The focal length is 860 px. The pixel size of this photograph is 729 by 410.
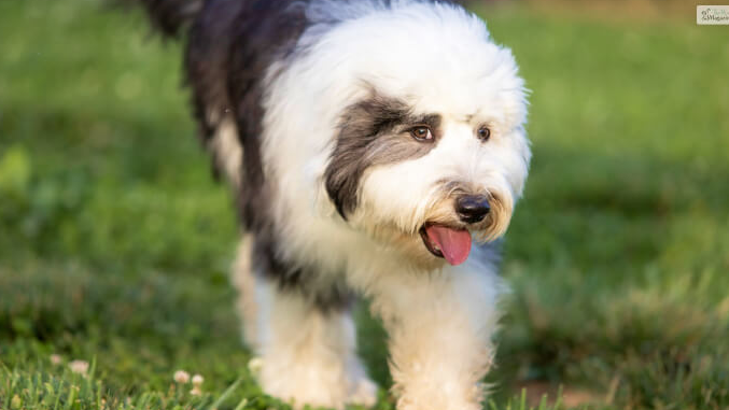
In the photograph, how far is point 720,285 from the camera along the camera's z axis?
4140mm

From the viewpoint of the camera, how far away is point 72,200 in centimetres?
495

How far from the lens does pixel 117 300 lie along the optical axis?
3.67 meters

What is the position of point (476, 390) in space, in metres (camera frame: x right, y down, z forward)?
(0.36, 0.59, 2.75)

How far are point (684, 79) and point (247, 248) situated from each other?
20.6 ft

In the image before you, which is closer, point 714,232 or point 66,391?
point 66,391

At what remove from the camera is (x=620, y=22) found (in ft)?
37.9

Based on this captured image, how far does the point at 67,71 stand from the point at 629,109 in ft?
17.0

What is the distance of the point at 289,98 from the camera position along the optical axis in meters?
2.73

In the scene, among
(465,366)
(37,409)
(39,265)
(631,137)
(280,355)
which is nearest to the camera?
(37,409)

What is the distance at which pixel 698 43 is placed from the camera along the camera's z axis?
1003cm

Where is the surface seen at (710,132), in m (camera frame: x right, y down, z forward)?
(2.86, -0.60, 7.07)

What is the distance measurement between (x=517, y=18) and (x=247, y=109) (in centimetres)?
937

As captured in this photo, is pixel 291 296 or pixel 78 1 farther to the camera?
pixel 78 1

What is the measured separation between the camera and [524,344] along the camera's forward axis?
3729mm

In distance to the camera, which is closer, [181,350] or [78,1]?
[181,350]

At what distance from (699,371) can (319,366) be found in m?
1.38

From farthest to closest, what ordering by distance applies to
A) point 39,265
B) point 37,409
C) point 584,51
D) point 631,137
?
point 584,51 > point 631,137 > point 39,265 > point 37,409

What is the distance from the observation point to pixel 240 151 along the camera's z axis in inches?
137

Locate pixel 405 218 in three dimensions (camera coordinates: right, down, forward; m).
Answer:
(0.11, 0.04, 2.34)

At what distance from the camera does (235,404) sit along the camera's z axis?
2.84m

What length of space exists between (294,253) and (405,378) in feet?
1.81

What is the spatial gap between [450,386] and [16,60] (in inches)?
254
